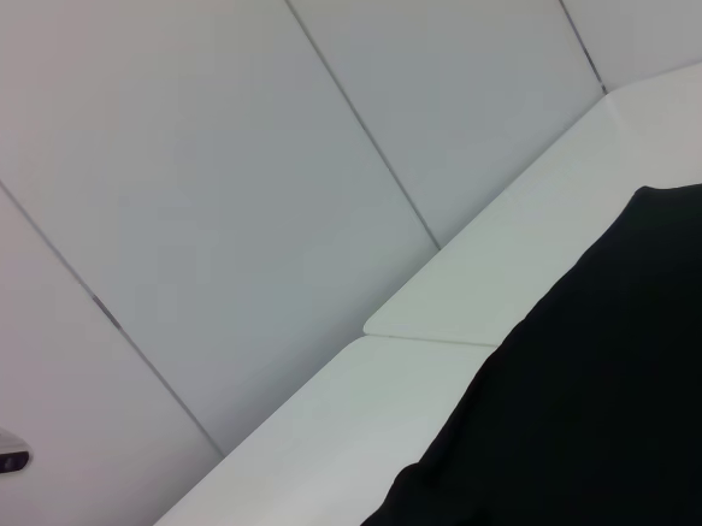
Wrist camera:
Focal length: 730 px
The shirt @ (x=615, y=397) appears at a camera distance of 52 centimetres.
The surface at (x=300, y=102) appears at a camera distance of 92 centimetres.
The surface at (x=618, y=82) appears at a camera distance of 114 centimetres.
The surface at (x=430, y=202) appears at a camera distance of 101 centimetres.
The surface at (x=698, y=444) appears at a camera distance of 44 centimetres.
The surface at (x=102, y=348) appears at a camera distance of 83 centimetres.
